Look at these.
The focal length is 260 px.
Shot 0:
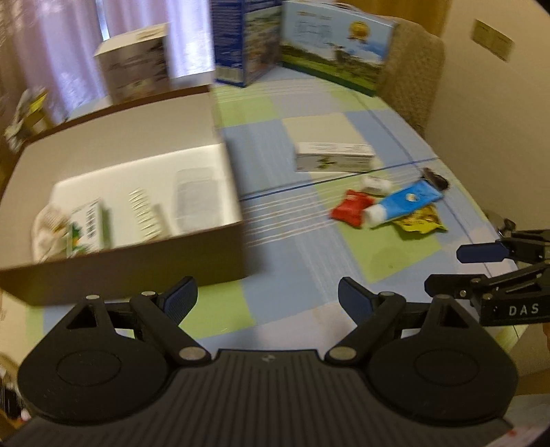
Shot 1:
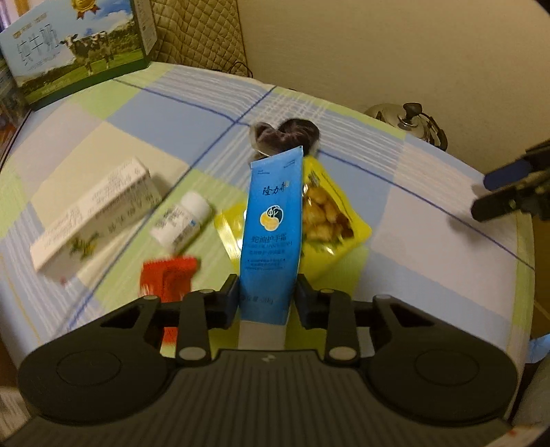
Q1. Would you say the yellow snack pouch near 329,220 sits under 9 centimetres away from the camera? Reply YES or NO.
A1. NO

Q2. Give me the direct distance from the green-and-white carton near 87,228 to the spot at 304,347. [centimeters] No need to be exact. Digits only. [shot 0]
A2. 31

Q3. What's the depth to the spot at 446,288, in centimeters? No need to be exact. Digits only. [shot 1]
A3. 16

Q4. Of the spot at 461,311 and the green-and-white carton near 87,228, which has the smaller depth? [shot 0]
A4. spot at 461,311

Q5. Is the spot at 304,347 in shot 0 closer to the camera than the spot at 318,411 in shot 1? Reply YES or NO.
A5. NO

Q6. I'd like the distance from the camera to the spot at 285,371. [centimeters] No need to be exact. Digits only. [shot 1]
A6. 5

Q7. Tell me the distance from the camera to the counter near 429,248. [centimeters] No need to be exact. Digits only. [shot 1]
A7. 18

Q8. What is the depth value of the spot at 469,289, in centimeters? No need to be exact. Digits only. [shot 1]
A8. 16

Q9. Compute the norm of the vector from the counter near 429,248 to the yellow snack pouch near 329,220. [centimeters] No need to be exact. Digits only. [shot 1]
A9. 10

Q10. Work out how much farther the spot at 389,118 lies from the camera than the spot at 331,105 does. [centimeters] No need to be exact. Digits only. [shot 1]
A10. 23

